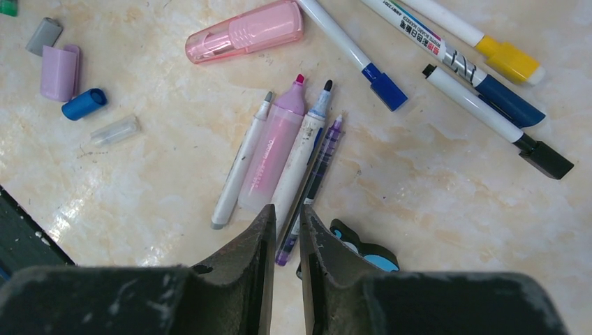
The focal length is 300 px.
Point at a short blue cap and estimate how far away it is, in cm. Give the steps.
Location: (83, 104)
Edges: (63, 114), (105, 94)
Size in the image = sqrt((105 - 63)^2 + (114 - 94)^2) = 47 px
Real size: about 3.5 cm
Depth = focal length * real size / size in the image = 300 * 3.5 / 47 = 22.3 cm
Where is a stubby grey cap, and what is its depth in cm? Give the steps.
Location: (44, 35)
Edges: (34, 54), (55, 20)
Size in the image = sqrt((55 - 34)^2 + (54 - 20)^2) = 40 px
Real size: about 3.2 cm
Depth = focal length * real size / size in the image = 300 * 3.2 / 40 = 24.0 cm
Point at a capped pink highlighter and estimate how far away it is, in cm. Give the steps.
Location: (244, 31)
Edges: (185, 48), (301, 17)
Size in the image = sqrt((301 - 185)^2 + (48 - 17)^2) = 120 px
Real size: about 8.5 cm
Depth = focal length * real size / size in the image = 300 * 8.5 / 120 = 21.2 cm
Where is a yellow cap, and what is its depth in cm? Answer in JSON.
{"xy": [510, 61], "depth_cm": 17.6}
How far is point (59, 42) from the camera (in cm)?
24.4
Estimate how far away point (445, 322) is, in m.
0.031
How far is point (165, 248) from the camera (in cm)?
25.6
